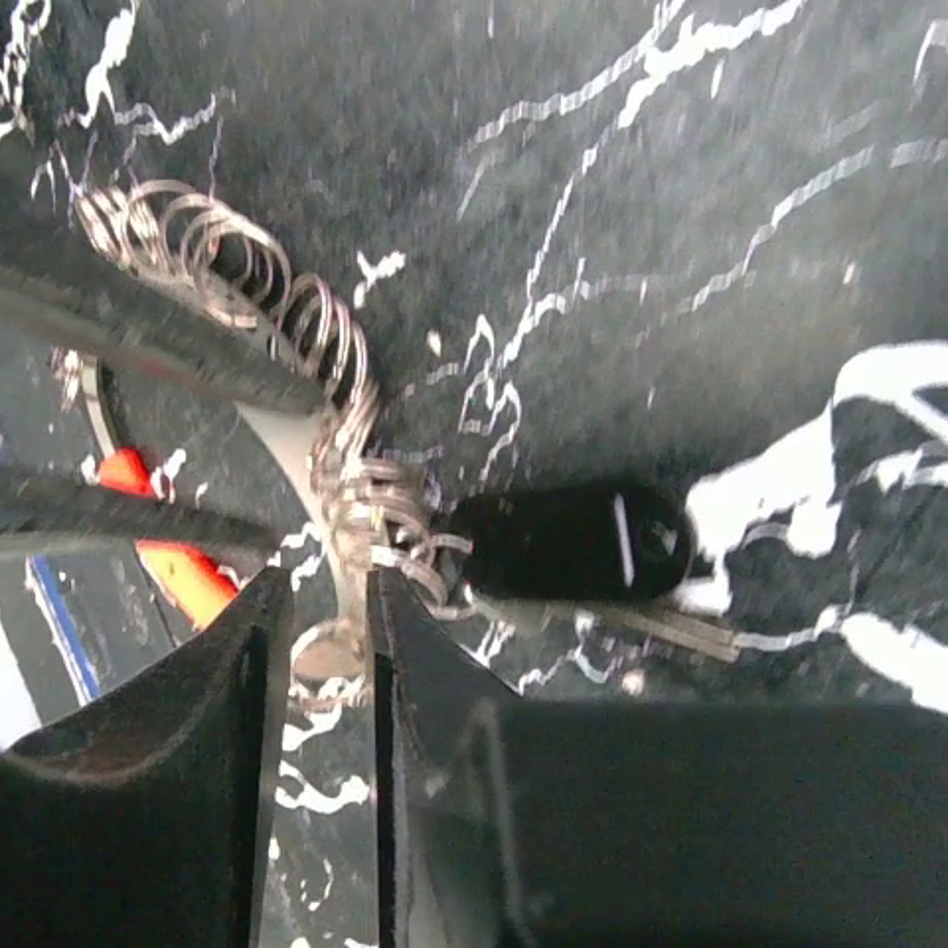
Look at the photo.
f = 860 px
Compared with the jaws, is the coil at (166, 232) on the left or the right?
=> Left
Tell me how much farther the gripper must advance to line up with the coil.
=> Roughly 101 mm
